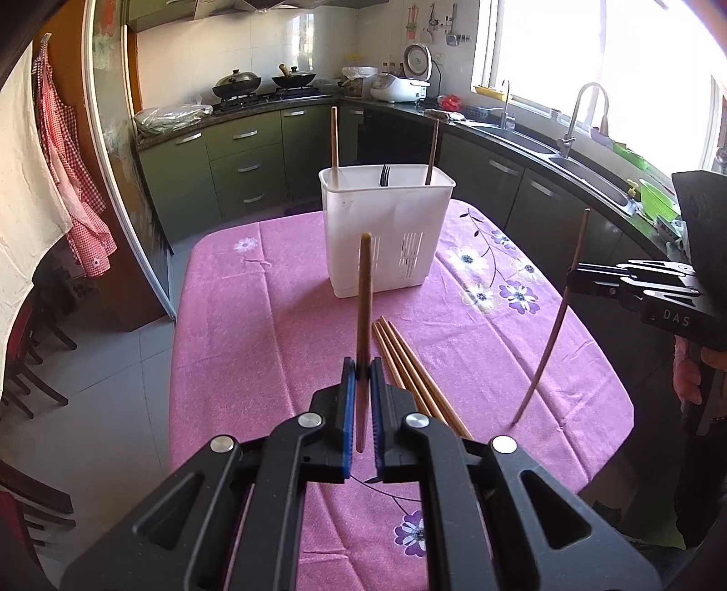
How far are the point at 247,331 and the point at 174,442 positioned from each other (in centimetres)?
16.6

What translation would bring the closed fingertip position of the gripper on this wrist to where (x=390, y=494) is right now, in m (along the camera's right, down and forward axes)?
(0.027, 0.143, 0.078)

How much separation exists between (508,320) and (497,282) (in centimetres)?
7.5

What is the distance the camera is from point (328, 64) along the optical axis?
5.422 feet

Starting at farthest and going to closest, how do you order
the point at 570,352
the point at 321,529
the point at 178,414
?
the point at 570,352, the point at 178,414, the point at 321,529

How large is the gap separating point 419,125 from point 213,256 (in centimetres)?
108.4

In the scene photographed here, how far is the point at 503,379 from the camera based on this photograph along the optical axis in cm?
29.1

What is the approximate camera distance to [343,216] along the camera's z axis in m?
0.273

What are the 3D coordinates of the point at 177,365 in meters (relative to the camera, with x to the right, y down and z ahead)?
(-0.224, 0.082, 0.282)

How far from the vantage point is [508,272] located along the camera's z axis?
423 mm

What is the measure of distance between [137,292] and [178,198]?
664 mm

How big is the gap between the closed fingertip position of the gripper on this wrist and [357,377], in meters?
0.013

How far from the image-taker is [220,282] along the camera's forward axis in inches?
15.08

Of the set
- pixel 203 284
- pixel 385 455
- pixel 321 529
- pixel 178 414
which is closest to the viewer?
pixel 385 455

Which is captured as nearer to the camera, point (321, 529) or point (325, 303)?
point (321, 529)

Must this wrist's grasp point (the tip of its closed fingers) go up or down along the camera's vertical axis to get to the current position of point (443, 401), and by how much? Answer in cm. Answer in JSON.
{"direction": "down", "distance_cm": 7.4}

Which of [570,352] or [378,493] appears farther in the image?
[570,352]

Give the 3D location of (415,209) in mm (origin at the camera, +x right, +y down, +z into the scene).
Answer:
(58, -96, 287)

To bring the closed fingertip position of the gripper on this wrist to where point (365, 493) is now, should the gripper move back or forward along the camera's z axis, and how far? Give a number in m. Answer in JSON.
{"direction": "forward", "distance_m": 0.079}

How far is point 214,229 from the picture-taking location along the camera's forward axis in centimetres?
163.4

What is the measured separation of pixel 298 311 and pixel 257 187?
157.2 centimetres

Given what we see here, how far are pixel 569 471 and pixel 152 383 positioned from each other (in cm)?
140.0

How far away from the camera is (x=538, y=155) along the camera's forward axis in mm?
768

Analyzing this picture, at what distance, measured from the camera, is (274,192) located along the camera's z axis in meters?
1.710

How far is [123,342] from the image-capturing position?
1.067m

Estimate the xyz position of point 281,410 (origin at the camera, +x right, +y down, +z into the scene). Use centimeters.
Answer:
(-8.1, 11.4, 26.0)

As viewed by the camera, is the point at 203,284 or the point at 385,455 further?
the point at 203,284
